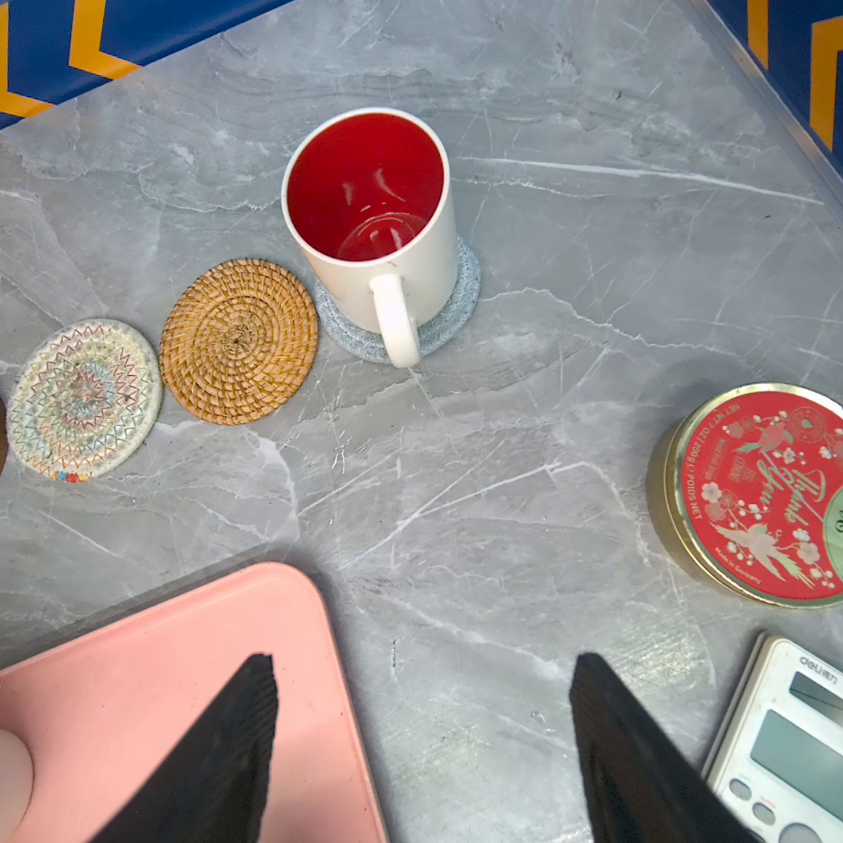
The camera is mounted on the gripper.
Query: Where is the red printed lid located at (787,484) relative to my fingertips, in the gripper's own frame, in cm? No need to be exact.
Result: right by 17 centimeters, down by 4 centimeters and forward by 12 centimeters
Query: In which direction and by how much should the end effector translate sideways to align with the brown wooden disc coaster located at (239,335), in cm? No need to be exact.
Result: left by 12 centimeters
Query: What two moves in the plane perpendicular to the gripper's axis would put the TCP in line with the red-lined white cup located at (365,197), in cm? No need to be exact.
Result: left by 4 centimeters and up by 7 centimeters
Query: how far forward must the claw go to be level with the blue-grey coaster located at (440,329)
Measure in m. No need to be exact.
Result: roughly 0.22 meters
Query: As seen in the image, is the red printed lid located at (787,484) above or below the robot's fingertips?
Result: above
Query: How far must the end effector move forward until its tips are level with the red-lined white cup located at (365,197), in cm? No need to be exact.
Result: roughly 24 centimeters
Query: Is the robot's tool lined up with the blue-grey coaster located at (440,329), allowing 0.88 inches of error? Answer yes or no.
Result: yes
